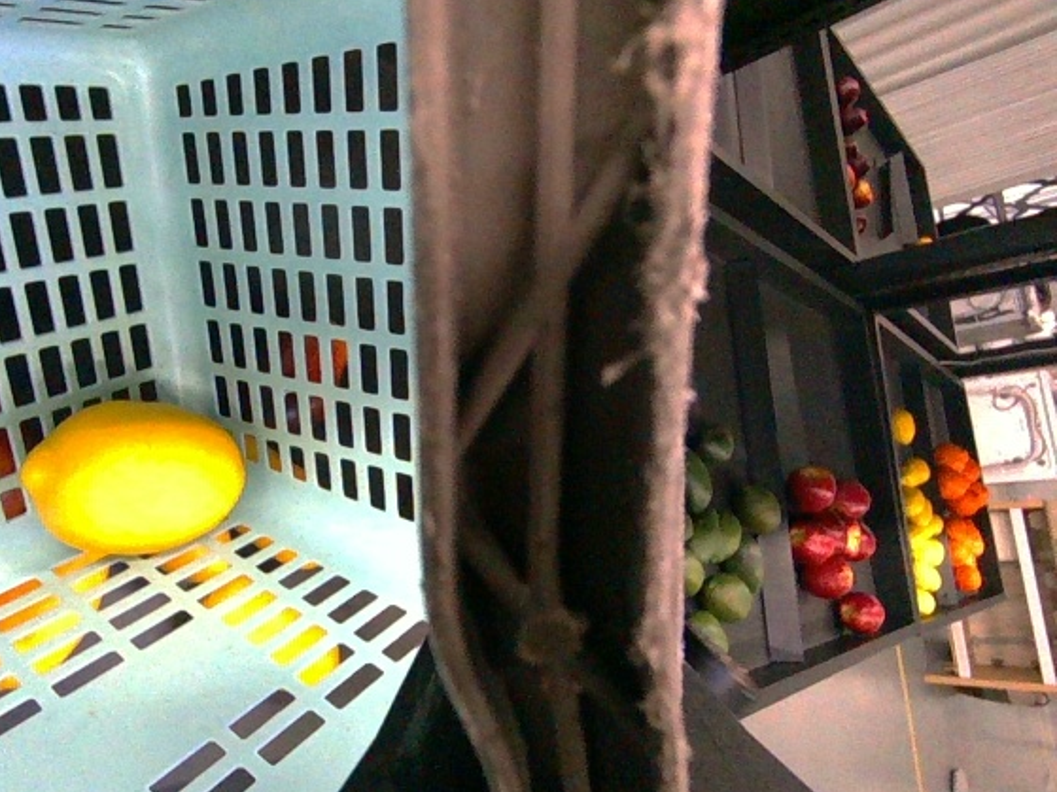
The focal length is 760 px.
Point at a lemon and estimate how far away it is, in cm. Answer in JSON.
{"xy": [133, 481], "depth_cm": 28.3}
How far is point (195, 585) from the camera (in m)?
0.297
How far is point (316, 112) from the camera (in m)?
0.261
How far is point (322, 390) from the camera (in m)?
0.302
